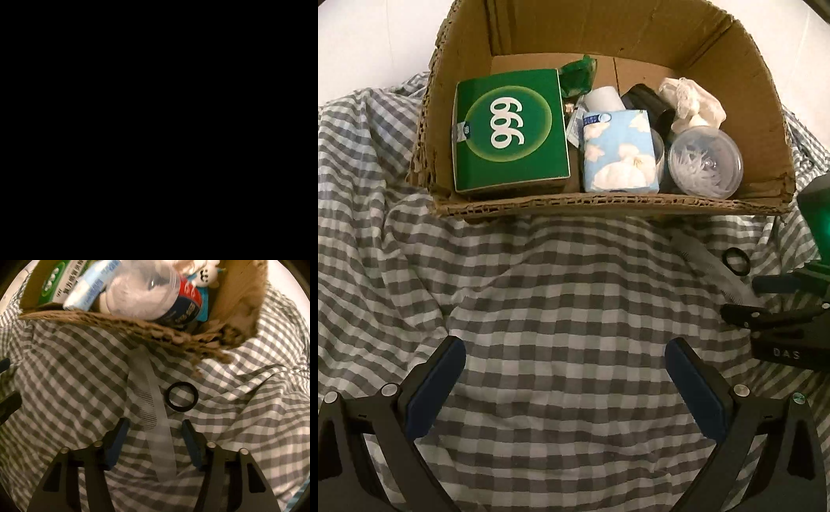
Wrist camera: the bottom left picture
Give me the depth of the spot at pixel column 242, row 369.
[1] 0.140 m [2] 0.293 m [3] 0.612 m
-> 1
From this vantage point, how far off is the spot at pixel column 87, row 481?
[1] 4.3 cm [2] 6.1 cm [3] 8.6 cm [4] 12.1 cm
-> 1
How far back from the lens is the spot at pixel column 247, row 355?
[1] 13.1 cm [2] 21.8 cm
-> 1
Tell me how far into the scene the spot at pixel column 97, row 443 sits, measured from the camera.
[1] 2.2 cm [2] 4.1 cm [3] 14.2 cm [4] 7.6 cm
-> 4
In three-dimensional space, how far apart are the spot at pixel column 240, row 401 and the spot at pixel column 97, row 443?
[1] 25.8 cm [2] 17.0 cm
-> 2
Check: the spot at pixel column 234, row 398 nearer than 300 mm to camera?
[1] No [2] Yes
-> 2
